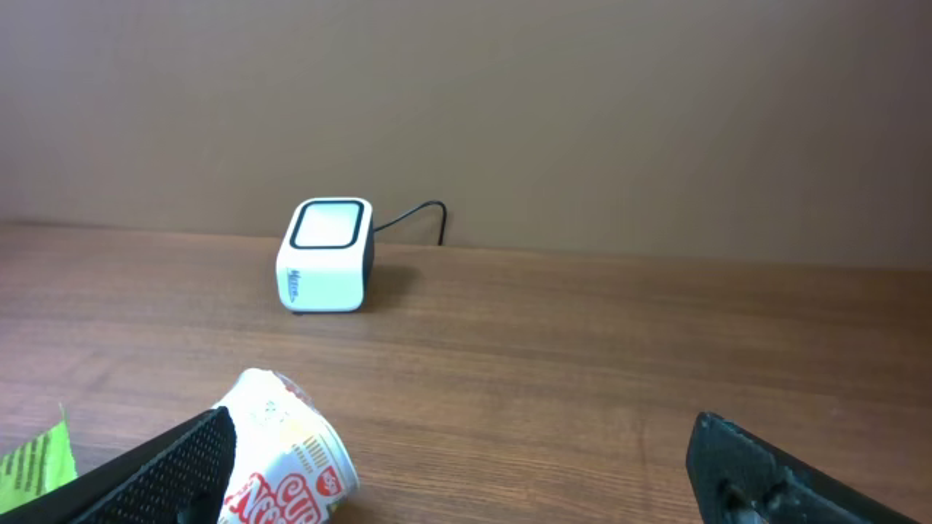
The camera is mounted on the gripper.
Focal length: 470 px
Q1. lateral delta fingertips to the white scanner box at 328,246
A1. 14.1 centimetres left

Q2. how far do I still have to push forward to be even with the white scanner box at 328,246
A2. 37.8 centimetres

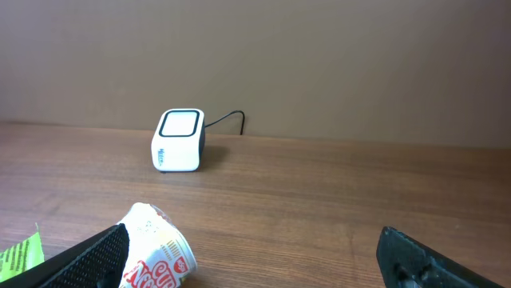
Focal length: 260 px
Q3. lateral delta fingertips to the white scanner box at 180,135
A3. 14.1 centimetres left

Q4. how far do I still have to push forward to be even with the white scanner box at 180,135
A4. 37.8 centimetres

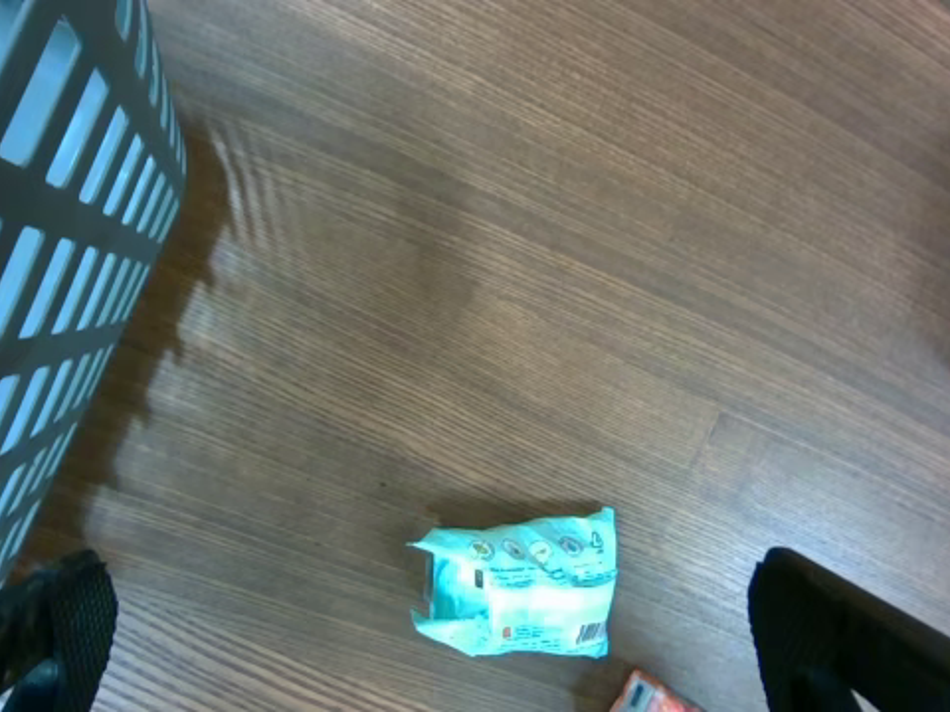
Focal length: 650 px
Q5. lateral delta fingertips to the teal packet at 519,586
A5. 4.1 centimetres right

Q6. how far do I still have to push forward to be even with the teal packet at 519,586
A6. 16.3 centimetres

